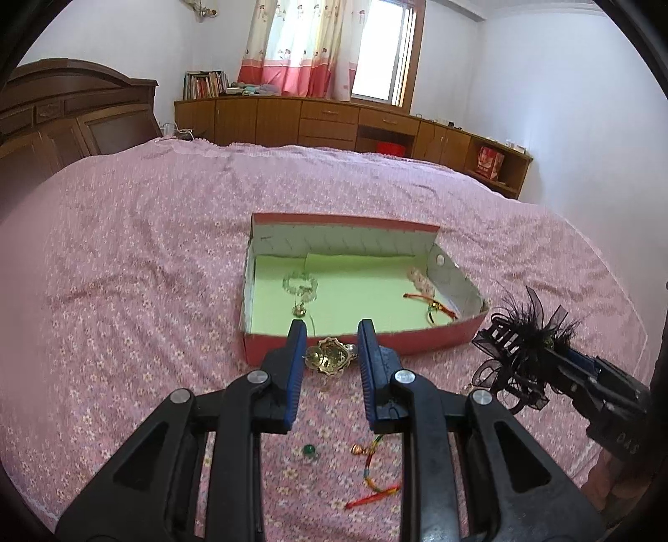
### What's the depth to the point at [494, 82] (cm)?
Estimated at 177.7 cm.

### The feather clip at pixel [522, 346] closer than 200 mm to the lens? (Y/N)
Y

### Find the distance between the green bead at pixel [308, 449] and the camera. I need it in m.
Roughly 0.170 m from the viewpoint.

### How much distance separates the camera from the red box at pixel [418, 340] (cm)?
23.9 cm.

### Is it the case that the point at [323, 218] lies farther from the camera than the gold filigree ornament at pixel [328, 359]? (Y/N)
Y

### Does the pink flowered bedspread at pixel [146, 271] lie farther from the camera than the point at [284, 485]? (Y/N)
Y

